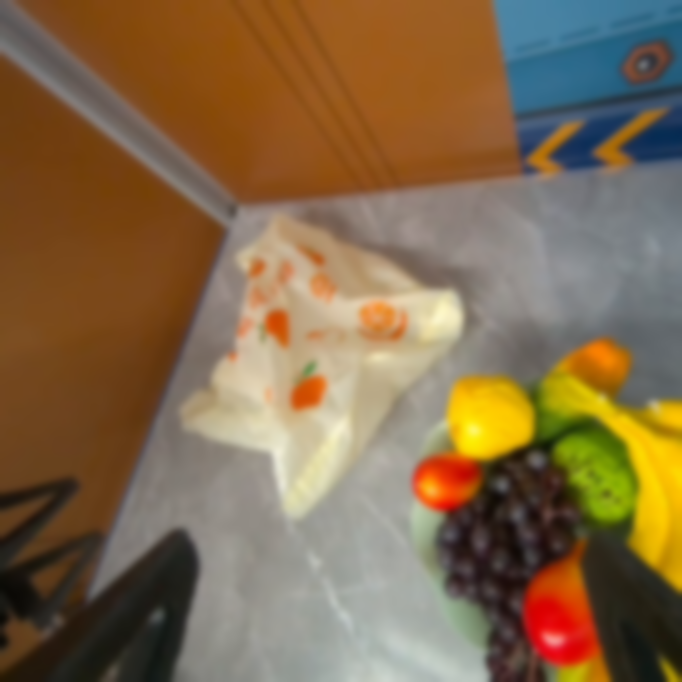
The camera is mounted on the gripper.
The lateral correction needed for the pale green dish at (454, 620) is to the right.
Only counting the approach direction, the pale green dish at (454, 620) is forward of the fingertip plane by 12.8 centimetres.
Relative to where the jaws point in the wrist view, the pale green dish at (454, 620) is 27.0 centimetres down.
